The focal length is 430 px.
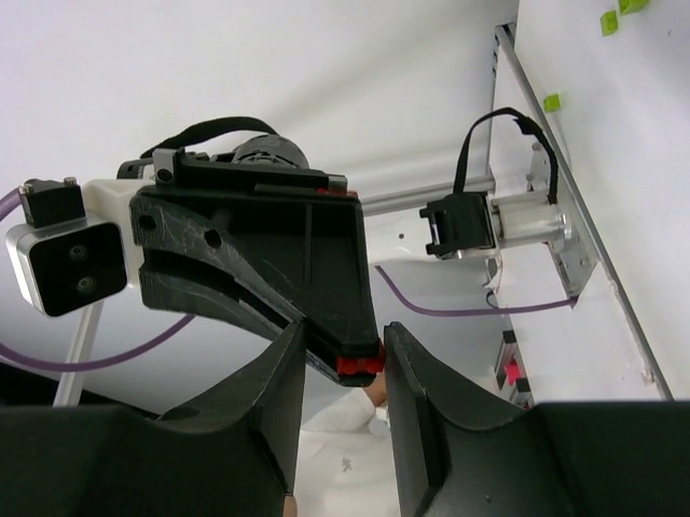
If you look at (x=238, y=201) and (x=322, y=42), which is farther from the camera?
(x=322, y=42)

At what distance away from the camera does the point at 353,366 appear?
0.476 feet

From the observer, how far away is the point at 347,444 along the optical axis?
3.612 feet

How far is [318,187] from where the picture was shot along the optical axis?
210 millimetres

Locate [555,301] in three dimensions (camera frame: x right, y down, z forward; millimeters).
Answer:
(294, 54, 612)

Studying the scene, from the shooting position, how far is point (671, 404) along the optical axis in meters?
0.034

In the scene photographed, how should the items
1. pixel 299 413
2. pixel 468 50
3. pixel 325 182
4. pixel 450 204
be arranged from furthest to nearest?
pixel 468 50 > pixel 450 204 > pixel 325 182 > pixel 299 413

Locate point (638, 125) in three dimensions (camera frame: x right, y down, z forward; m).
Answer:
(0.230, -0.111, 0.337)

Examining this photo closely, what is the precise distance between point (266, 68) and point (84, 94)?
338 mm

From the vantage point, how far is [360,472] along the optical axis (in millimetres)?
1040

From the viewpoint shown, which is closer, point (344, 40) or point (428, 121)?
point (344, 40)

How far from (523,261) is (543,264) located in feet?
0.408

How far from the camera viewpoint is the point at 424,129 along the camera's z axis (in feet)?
2.830

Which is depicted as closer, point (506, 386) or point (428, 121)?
point (428, 121)

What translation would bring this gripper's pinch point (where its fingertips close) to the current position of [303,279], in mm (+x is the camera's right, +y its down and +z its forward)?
(-17, -15, 20)

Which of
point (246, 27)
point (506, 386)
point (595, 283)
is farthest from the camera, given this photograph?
point (506, 386)

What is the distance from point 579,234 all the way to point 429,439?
0.476 metres

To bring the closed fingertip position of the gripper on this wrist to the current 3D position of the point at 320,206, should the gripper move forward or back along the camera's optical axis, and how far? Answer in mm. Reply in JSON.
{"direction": "forward", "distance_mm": 45}

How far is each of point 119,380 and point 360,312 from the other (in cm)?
229.0

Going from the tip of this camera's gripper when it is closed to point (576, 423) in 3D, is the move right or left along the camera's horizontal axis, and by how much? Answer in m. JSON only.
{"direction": "right", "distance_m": 0.021}

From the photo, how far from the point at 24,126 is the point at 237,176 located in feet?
2.842

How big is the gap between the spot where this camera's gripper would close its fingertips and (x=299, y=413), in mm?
34

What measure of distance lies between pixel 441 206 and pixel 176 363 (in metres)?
1.704

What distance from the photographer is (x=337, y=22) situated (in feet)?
2.184

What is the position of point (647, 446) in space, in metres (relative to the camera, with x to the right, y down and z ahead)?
(0.022, 0.014, 0.032)

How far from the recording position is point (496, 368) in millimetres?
1141

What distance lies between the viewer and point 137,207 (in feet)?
0.594
